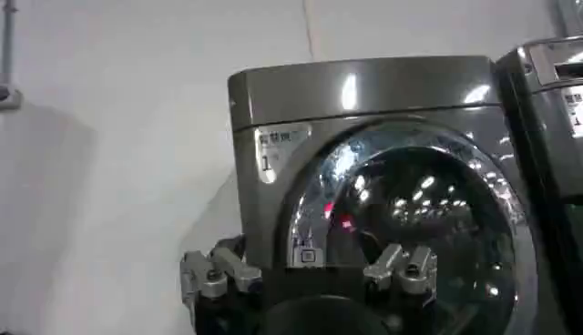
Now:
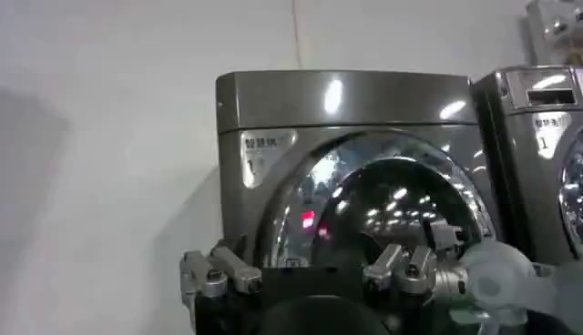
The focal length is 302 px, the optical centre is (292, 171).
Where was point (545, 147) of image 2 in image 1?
[578, 124]
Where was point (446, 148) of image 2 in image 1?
[468, 132]
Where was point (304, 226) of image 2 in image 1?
[323, 219]
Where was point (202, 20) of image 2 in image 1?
[213, 22]
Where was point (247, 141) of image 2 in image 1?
[261, 137]
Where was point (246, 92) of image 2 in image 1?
[258, 89]
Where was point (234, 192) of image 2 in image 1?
[251, 189]
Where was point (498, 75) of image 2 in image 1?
[521, 51]
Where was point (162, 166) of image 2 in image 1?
[183, 168]
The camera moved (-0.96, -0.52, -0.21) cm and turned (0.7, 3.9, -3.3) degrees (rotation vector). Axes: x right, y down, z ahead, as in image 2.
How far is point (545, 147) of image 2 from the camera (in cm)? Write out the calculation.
Match in image 1: (578, 124)
Lens distortion: small
Corrected for the turn = (578, 124) rotated by (-0.7, -3.9, 3.3) degrees = (543, 145)
Disparity in x = 543 - 545 = -2 px, too small to triangulate
Depth by eye ≈ 79.7 cm
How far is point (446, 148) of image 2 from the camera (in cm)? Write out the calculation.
Match in image 1: (468, 132)
Lens distortion: small
Corrected for the turn = (468, 132) rotated by (-0.7, -3.9, 3.3) degrees = (443, 146)
Disparity in x = 443 - 446 = -3 px, too small to triangulate
Depth by eye ≈ 73.3 cm
